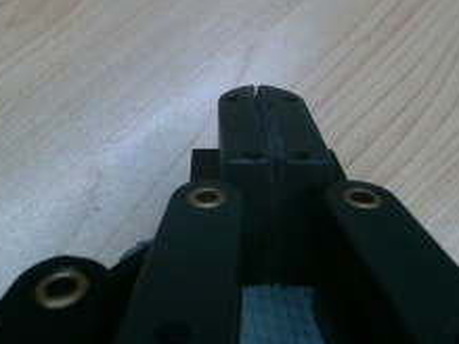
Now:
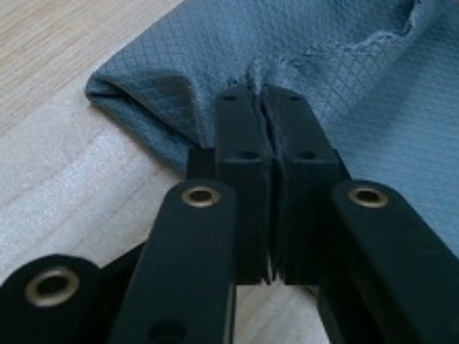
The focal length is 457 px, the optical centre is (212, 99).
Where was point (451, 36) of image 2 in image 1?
out of view
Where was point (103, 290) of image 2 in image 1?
on the gripper
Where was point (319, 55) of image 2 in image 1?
out of view
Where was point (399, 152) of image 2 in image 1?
out of view
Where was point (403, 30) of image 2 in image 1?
out of view
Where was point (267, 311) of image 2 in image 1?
out of view
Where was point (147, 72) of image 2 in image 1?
out of view
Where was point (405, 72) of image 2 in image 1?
out of view
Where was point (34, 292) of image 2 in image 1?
on the gripper
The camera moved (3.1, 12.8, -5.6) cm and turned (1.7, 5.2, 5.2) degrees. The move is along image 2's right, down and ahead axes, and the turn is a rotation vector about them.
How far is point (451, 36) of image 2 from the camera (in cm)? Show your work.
Same point in image 1: out of view, so can't triangulate
Depth ≈ 15.1 cm
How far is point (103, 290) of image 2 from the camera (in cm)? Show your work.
Same point in image 1: it moves with the camera, so can't triangulate
Depth ≈ 5.9 cm
